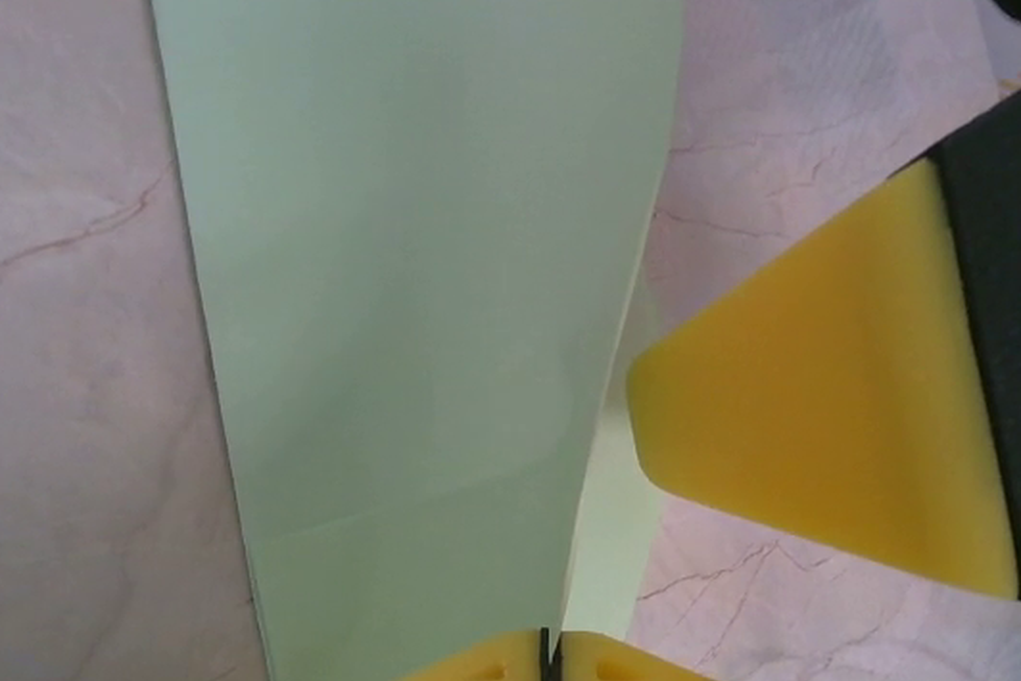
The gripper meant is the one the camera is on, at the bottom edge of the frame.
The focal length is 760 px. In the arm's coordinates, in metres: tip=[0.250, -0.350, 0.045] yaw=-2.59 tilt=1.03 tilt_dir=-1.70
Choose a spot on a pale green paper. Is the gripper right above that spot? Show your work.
Pale green paper: pixel (423, 116)
Spot straight below the gripper: (418, 661)
Gap right in the picture ≈ -0.007 m
Gap up in the picture ≈ 0.089 m
Picture right, in the arm's axes = (cos(yaw), sin(yaw)) = (cos(-2.59), sin(-2.59)) = (-0.852, -0.524)
Picture up, in the arm's axes = (-sin(yaw), cos(yaw)) = (0.524, -0.852)
Move = gap right × picture right + gap up × picture up = -0.007 × (-0.852, -0.524) + 0.089 × (0.524, -0.852) = (0.053, -0.072) m
Target = tip + move = (0.250, -0.350) + (0.053, -0.072) = (0.303, -0.422) m
Length of the move = √(0.053² + (-0.072)²) = 0.089 m
Lined up (within 0.02 m)? 0.089 ≥ 0.02, so no
